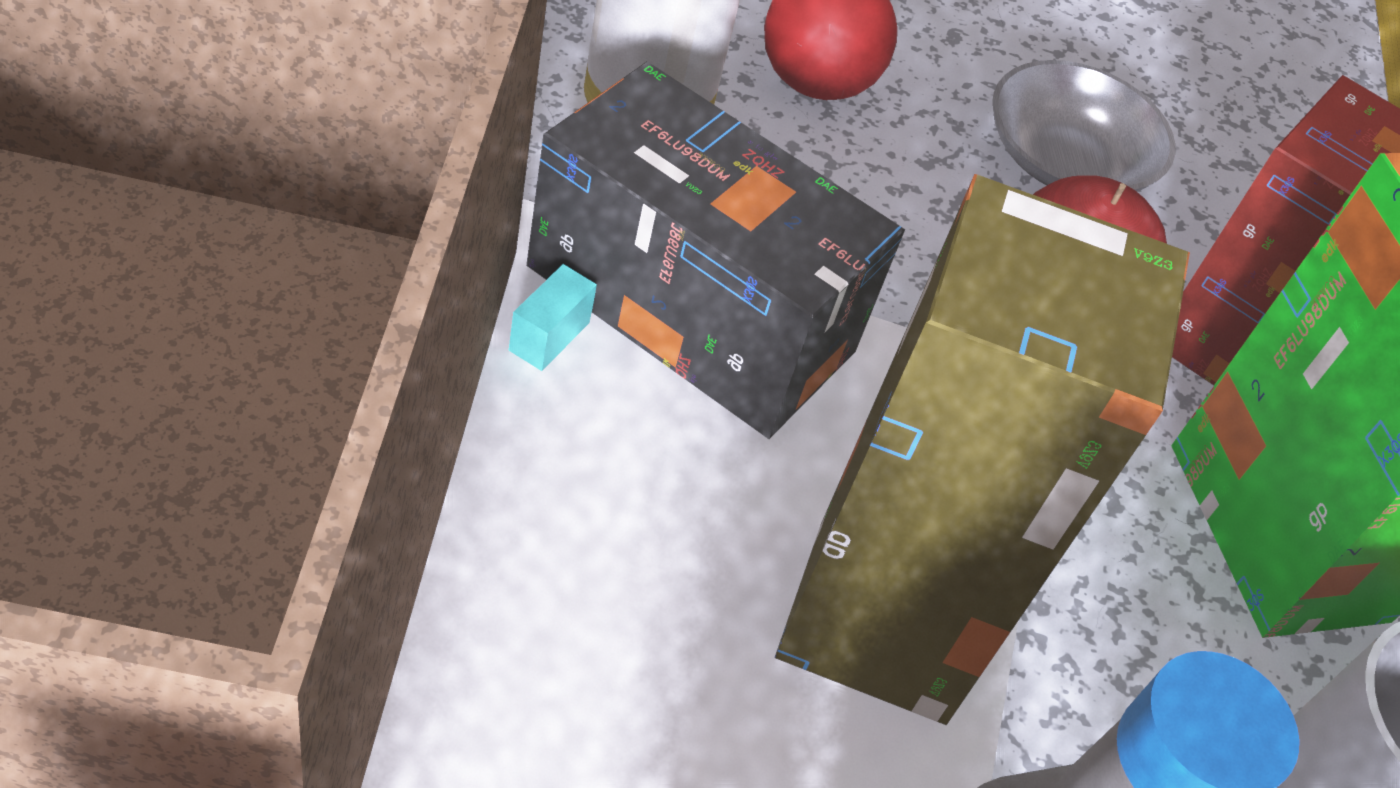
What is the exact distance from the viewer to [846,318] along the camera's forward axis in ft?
1.96

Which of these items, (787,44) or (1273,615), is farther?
(787,44)

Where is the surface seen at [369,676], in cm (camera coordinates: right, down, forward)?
(-9.8, 8.4, 45.1)

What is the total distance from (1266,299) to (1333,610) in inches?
5.20

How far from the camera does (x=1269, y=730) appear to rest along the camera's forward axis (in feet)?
0.96

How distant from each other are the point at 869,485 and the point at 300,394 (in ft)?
0.78

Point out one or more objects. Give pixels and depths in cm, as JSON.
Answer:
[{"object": "block", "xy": [551, 317], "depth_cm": 59.8}, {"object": "bowl", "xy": [1081, 125], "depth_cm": 76.9}]

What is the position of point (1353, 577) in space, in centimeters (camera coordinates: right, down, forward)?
(24.5, 6.9, 56.7)

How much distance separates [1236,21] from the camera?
0.86 metres

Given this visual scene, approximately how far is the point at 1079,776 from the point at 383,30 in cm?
37.3

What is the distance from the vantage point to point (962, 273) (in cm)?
41.6

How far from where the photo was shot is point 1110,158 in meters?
0.76

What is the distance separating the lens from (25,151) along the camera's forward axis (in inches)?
24.73

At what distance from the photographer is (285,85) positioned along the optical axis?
1.909 ft

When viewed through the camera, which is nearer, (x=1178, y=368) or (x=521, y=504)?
(x=521, y=504)

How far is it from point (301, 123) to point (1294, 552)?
0.42 m

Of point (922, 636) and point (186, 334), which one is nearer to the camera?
point (922, 636)

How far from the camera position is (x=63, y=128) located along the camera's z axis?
2.018 ft
